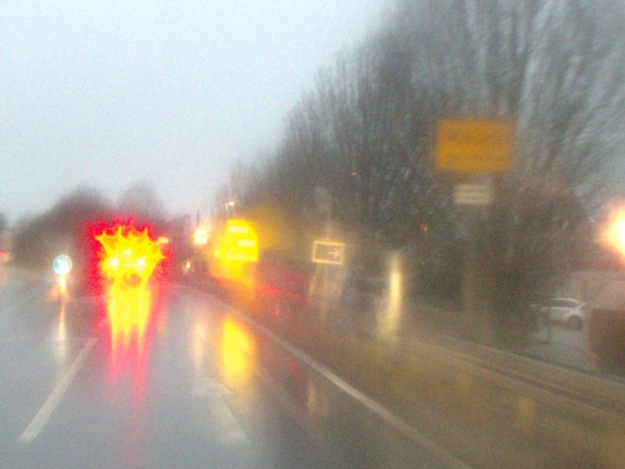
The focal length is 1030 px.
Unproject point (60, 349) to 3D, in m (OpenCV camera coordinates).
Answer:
(-8.06, 3.51, 32.46)

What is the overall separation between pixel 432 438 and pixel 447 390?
3721mm

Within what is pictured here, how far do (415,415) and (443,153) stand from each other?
3650 millimetres

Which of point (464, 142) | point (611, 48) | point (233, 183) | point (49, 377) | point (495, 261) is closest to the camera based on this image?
point (464, 142)

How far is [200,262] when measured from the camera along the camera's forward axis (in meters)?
53.2

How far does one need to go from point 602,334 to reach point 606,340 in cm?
476

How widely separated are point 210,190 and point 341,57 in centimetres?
1556

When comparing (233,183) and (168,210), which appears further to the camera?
(168,210)

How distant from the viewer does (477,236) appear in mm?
20816

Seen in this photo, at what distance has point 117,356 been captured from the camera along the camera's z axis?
3267 centimetres

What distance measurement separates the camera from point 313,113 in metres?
32.6

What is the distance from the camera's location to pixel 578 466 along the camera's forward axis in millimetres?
8211

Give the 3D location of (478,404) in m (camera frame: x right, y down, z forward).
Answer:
(1.79, 1.77, 11.41)

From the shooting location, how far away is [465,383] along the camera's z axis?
1181 centimetres

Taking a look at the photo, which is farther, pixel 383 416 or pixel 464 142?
pixel 464 142

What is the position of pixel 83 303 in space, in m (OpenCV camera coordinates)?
(-7.34, 2.12, 32.64)

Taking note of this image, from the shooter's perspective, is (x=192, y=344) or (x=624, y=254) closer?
(x=624, y=254)

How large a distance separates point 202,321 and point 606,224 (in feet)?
113

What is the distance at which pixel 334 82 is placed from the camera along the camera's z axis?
32540 mm

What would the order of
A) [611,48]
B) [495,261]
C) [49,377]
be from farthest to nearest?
[49,377] → [495,261] → [611,48]

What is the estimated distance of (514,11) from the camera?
63.7 feet

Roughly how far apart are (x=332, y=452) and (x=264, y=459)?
21.9 m

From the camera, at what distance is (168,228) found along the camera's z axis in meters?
63.7
